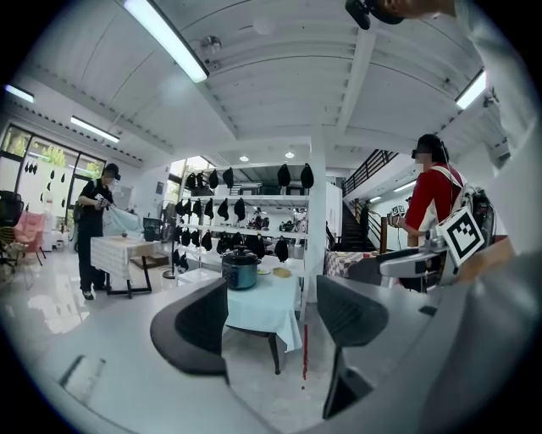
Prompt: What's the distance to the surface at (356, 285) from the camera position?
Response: 6.1 cm.

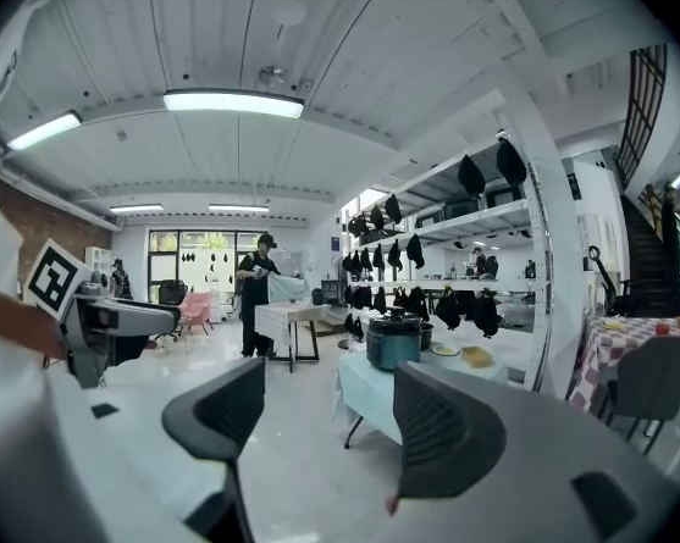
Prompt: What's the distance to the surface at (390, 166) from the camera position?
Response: 243.1 cm.

